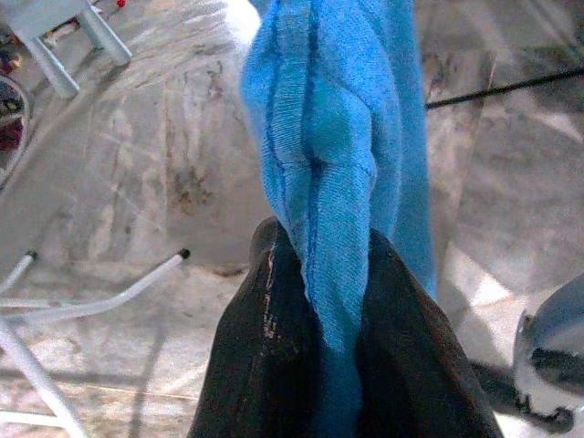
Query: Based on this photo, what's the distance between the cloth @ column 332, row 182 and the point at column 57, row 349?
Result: I get 104.5 centimetres.
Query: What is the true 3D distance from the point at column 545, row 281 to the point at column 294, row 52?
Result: 87.7 centimetres or so.
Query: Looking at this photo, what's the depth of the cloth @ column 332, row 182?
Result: Around 6.6 centimetres.
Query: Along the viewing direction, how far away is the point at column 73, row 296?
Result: Approximately 94.1 centimetres.
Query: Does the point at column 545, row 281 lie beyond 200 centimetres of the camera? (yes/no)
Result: No
